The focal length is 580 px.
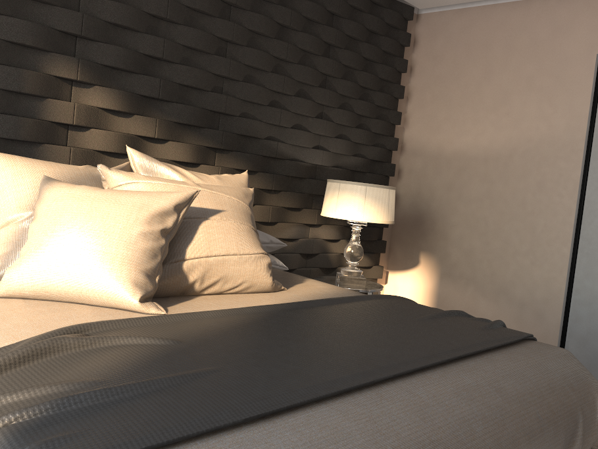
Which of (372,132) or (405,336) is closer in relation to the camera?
(405,336)

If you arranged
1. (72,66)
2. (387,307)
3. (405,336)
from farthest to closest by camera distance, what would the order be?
(72,66)
(387,307)
(405,336)

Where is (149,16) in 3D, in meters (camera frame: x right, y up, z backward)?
(-0.73, 1.02, -2.96)

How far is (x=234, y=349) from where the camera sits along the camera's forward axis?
1.45m

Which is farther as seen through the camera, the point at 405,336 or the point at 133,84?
the point at 133,84

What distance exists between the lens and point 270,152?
3557 millimetres

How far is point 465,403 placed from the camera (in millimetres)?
1399

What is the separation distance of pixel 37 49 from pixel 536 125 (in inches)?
115

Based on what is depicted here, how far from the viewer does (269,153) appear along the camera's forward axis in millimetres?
3556

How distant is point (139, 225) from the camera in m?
1.86

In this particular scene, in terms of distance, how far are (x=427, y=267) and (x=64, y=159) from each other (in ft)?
8.67

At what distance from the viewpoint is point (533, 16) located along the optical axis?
12.4 ft

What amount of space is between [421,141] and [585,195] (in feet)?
4.42

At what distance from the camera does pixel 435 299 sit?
4280mm

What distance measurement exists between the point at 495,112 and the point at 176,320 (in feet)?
10.1

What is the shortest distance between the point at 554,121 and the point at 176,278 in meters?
2.78

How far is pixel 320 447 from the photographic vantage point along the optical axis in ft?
3.59

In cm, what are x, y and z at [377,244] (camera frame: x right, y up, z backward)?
(60, -15, -440)

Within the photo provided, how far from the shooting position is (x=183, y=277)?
2.02m

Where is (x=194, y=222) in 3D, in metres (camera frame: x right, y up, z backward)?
(-0.36, 0.01, -2.11)

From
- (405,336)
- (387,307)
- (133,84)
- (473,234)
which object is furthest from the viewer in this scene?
(473,234)

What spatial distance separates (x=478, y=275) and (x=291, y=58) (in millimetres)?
1963
